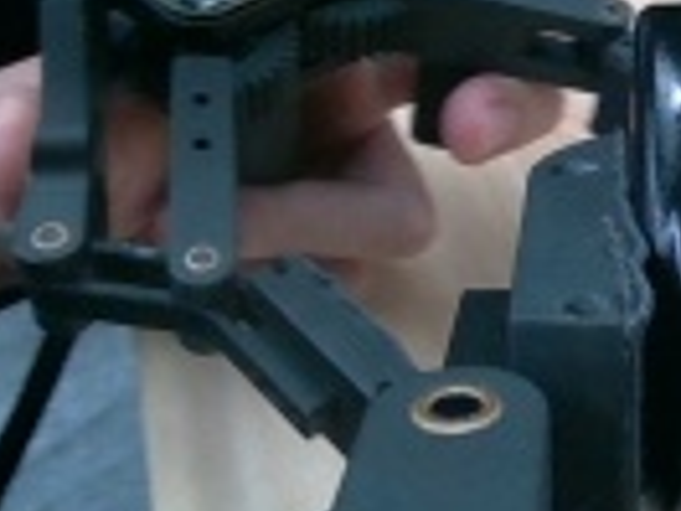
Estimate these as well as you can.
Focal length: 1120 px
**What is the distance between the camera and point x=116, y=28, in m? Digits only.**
0.220

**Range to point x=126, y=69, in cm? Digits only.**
21.9

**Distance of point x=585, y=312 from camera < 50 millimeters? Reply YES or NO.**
NO

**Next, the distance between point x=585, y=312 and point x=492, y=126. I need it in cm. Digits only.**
15.4

